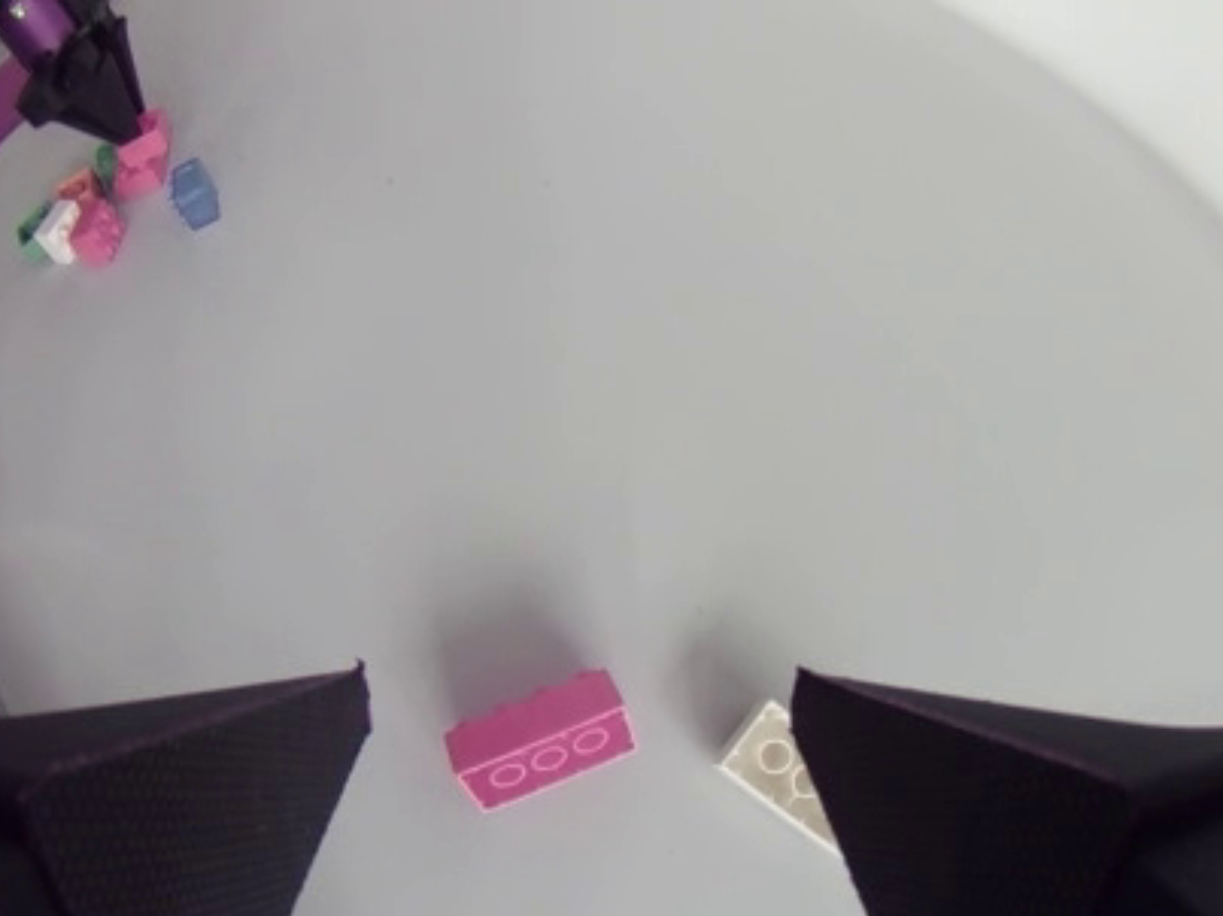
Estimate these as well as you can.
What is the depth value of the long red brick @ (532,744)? Estimated at 223 mm.
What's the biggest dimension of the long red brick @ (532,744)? It's about 61 mm long.
